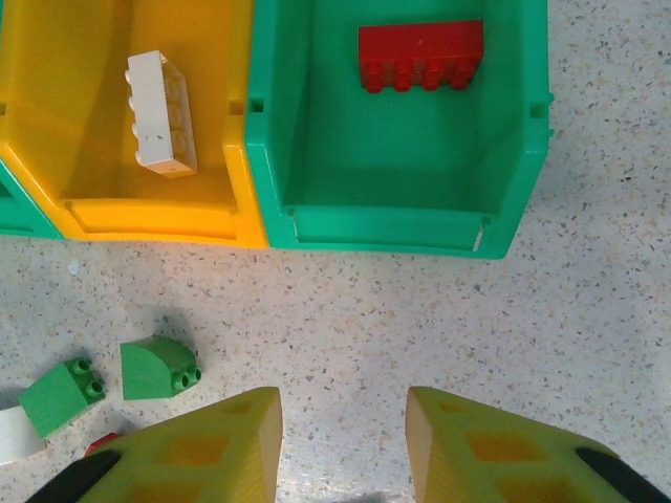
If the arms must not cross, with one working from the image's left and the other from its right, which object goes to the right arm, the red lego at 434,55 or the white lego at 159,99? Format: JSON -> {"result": "the red lego"}
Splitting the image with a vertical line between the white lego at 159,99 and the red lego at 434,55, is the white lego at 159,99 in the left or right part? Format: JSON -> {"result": "left"}
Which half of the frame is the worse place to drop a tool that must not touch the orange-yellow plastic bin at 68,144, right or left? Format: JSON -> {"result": "left"}
